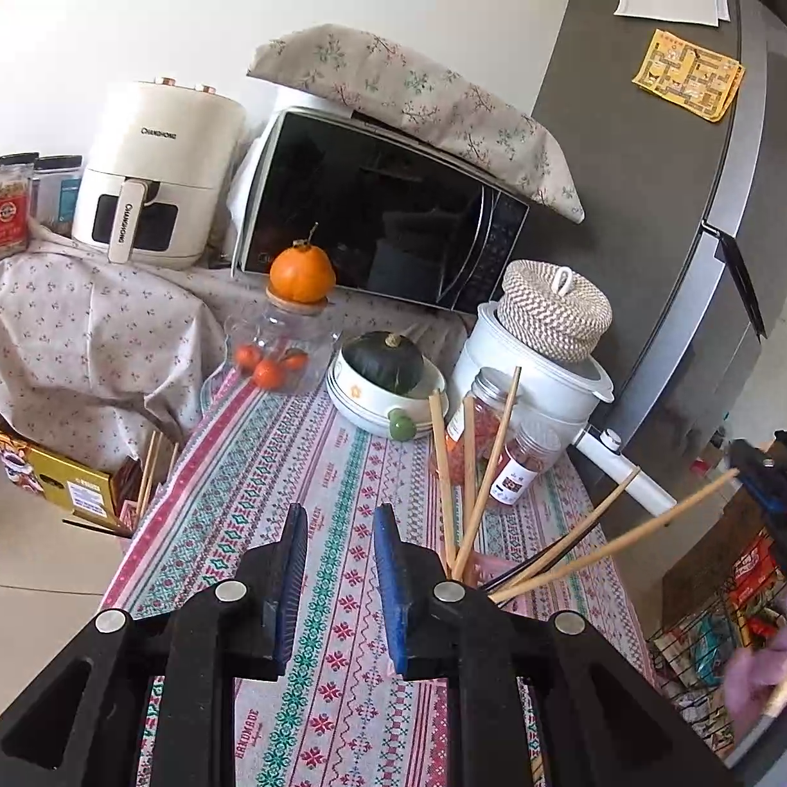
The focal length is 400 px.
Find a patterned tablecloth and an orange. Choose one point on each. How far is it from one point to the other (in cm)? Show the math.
Patterned tablecloth: pixel (318, 463), depth ~ 45.2 cm
Orange: pixel (302, 274), depth ~ 45.0 cm
Difference across the image ~ 22.5 cm
Depth difference = 45.2 - 45.0 = 0.2 cm
Distance = sqrt(difference across the image**2 + depth difference**2) = sqrt(22.5**2 + 0.2**2) = 22.5 cm
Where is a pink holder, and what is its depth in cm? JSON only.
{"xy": [492, 569], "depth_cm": 27.5}
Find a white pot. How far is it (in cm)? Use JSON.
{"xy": [530, 380], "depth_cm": 46.2}
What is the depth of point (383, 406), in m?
0.480
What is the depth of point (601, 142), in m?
0.554
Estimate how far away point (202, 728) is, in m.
0.044
